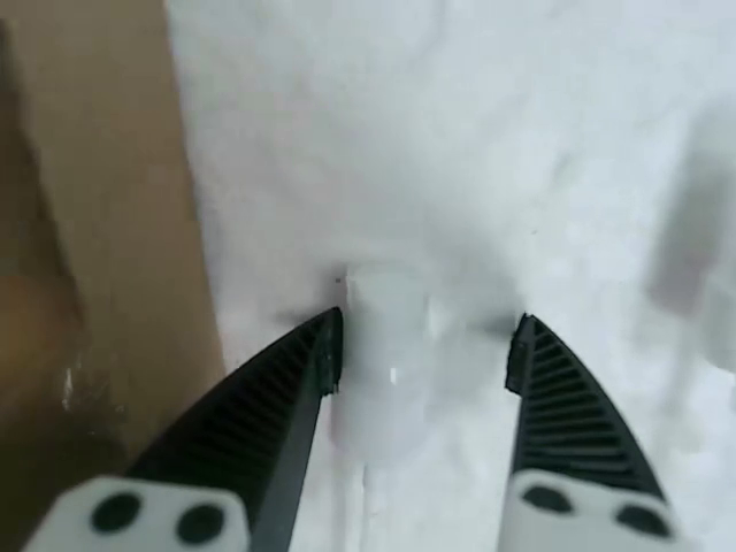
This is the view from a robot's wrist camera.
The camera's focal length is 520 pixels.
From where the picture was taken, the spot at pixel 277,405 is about 10.1 centimetres away.
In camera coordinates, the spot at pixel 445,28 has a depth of 11.0 centimetres.
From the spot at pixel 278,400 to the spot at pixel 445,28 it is 8.4 centimetres.
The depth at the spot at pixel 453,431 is 15.4 centimetres.
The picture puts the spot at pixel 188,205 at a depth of 12.5 centimetres.
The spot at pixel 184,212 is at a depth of 12.4 centimetres.
